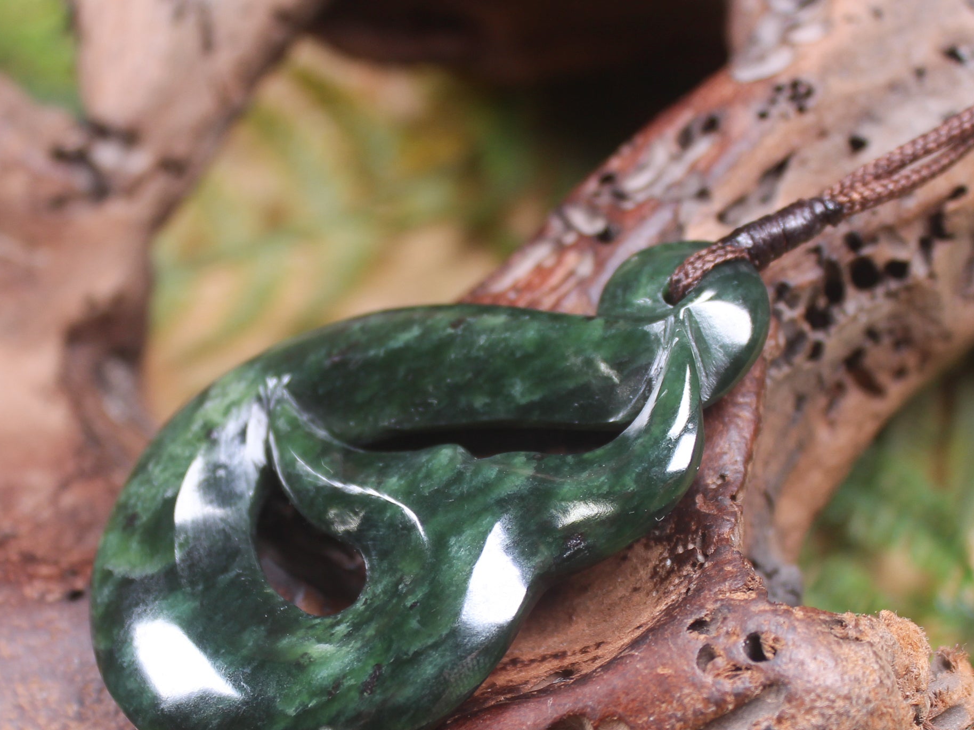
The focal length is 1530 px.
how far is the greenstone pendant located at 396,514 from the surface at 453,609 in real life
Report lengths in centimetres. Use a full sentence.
The segment joining the surface at 453,609 and the greenstone pendant located at 396,514 has a length of 0.8 centimetres.
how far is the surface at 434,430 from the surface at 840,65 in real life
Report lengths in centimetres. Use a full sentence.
The segment joining the surface at 840,65 and the surface at 434,430 has a length of 4.4 centimetres.
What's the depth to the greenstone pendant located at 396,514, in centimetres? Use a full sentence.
The greenstone pendant located at 396,514 is at a depth of 9.9 centimetres.
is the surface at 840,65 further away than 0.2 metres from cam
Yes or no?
no
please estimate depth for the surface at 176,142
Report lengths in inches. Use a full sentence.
The surface at 176,142 appears at a camera distance of 5.8 inches.
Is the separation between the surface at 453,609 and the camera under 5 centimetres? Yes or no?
no
